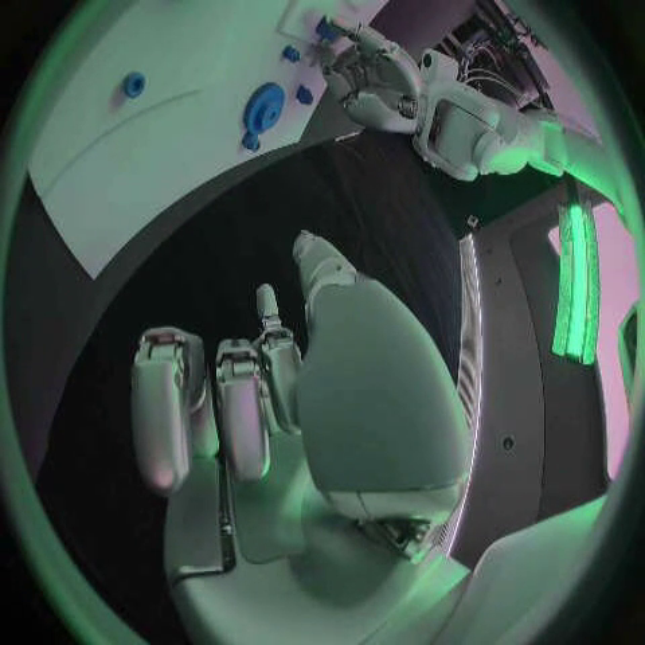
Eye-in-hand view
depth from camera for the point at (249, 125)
Estimated at 6.5 in.
